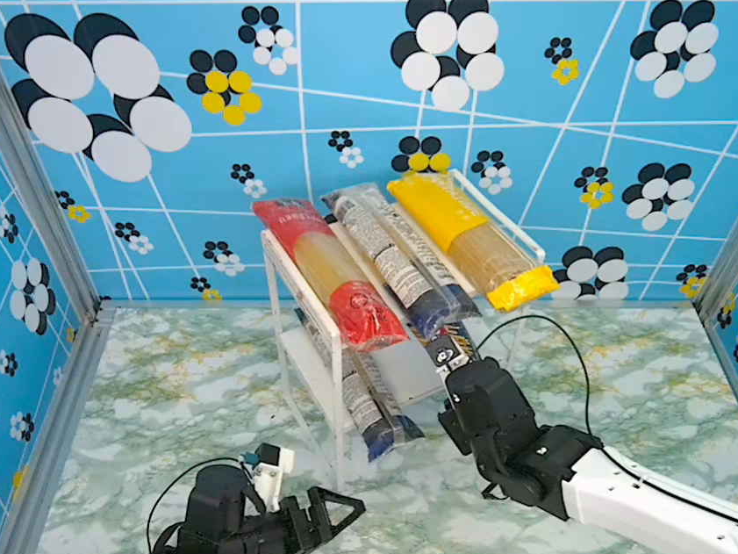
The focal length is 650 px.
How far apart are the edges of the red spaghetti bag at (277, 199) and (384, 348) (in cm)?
26.2
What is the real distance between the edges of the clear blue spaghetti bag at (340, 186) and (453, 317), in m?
0.262
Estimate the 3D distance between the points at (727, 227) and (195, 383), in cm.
96.7
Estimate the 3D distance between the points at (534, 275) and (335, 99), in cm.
43.6
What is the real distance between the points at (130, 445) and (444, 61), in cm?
75.4
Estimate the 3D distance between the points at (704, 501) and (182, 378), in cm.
84.2
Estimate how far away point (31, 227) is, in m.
1.075
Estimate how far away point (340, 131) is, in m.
1.003
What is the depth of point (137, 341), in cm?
117.5
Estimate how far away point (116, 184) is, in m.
1.069
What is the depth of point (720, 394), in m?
1.091
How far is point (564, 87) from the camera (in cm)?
94.7
